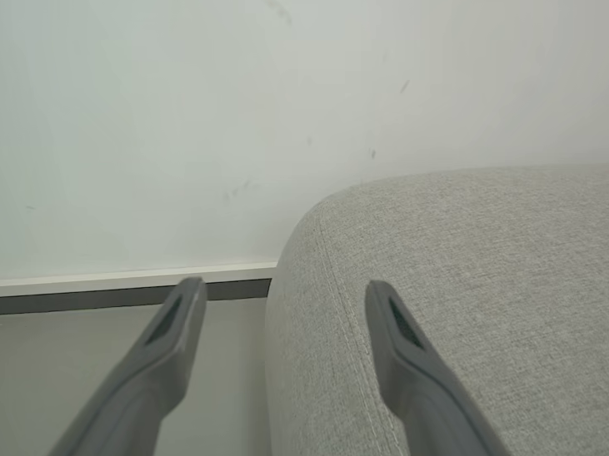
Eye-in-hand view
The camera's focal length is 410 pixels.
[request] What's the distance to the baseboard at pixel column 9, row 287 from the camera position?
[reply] About 0.599 m from the camera.
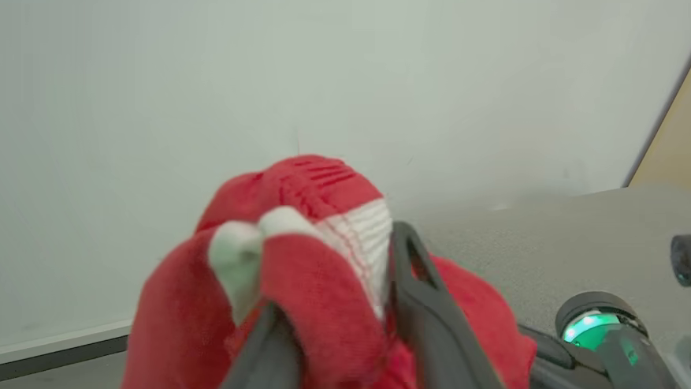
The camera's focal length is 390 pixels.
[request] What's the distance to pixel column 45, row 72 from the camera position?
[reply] About 0.465 m from the camera.
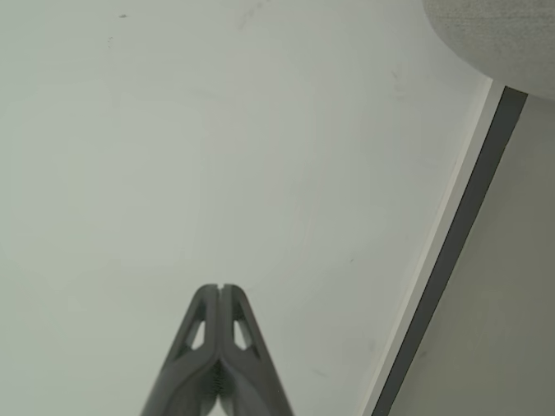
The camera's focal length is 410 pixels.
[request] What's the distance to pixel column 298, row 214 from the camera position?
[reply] About 0.678 m from the camera.
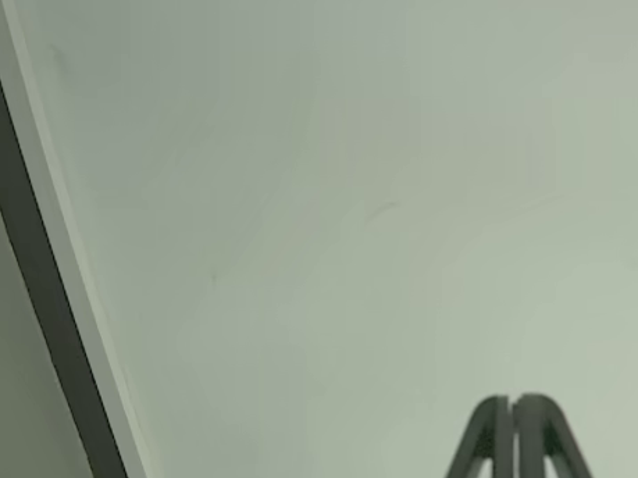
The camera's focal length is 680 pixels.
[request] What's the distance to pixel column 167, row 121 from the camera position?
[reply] About 0.686 m from the camera.
